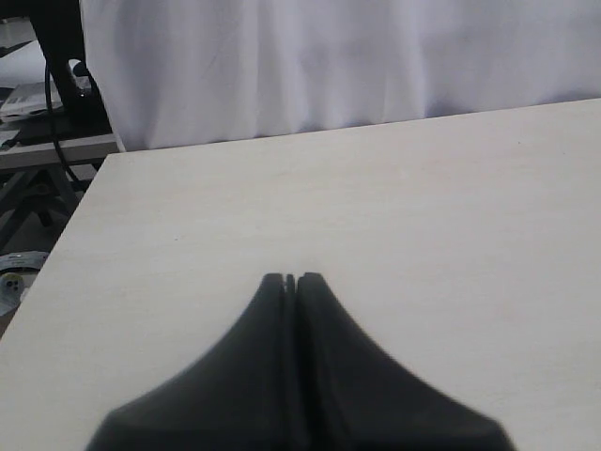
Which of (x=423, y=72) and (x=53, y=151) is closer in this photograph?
(x=423, y=72)

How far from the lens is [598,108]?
2.192 ft

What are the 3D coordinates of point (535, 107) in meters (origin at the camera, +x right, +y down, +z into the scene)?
(0.352, -0.144, 0.693)

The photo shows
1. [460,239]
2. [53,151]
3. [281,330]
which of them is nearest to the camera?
[281,330]

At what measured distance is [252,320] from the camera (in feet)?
0.293

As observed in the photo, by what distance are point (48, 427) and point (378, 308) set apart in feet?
0.839

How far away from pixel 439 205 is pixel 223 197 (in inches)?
9.87

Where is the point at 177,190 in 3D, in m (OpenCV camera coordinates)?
(-0.154, -0.018, 0.586)

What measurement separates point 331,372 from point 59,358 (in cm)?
37.3

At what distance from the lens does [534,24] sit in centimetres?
65.2

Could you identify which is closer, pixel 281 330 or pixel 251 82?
pixel 281 330

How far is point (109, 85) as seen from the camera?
0.654 m

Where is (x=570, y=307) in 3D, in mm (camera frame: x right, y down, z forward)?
(213, 80, 365)

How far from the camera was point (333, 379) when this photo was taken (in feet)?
0.226

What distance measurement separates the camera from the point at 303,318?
0.314ft

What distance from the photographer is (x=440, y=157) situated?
23.27 inches

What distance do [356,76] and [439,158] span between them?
16.7cm

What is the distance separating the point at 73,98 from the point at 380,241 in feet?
2.489

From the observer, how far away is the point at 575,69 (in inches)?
27.25

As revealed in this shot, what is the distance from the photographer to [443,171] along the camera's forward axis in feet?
1.840

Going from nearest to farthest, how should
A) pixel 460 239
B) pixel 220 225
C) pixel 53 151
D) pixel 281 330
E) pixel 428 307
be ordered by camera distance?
1. pixel 281 330
2. pixel 428 307
3. pixel 460 239
4. pixel 220 225
5. pixel 53 151

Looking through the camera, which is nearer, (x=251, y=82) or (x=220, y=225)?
(x=220, y=225)

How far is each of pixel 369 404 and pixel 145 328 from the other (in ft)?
1.203
